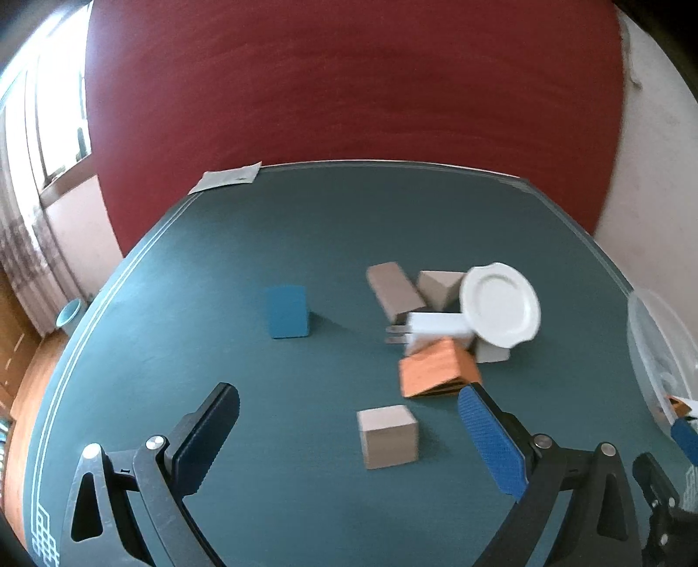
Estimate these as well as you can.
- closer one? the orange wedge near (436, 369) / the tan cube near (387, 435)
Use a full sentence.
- In the depth comparison of the orange wedge near (436, 369) and the tan cube near (387, 435), the closer one is the tan cube.
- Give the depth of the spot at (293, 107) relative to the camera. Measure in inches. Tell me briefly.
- The spot at (293, 107) sits 17.6 inches from the camera.
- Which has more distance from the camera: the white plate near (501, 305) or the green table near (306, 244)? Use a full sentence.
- Given the green table near (306, 244) and the white plate near (501, 305), the farther one from the lens is the green table.
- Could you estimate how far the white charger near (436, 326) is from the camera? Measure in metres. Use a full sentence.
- Along the camera's viewing axis, the white charger near (436, 326) is 0.164 metres out.
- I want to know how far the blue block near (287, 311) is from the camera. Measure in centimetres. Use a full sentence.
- The range from the camera to the blue block near (287, 311) is 19.2 centimetres.
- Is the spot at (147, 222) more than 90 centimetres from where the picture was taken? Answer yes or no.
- No.
